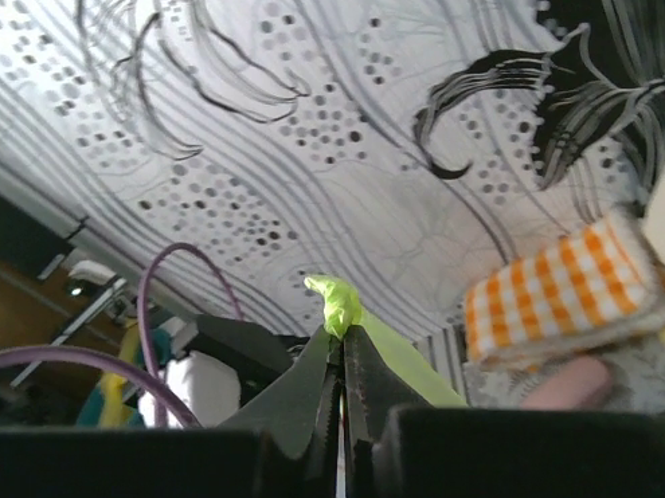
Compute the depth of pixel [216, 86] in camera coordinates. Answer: 61.6cm from the camera.
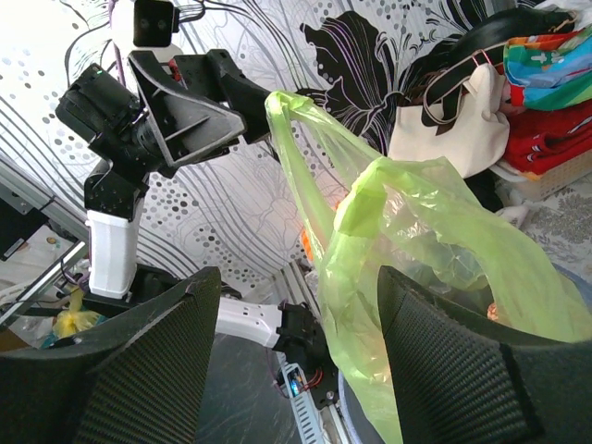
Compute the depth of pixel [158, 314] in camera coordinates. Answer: 9.1cm from the camera.
